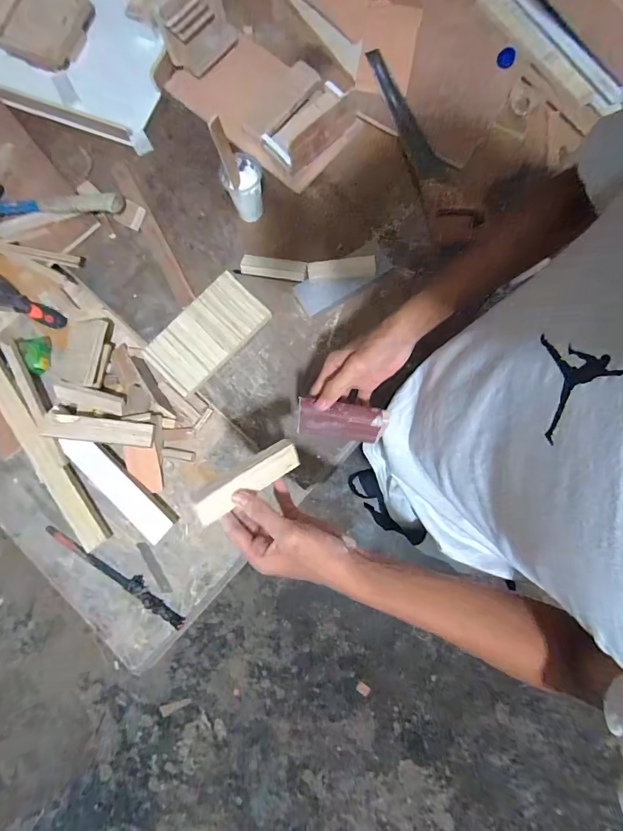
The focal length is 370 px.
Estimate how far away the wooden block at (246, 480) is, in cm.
37.1
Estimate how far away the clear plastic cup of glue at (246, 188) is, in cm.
65.0
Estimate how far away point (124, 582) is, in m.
0.643
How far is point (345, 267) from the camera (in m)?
0.626
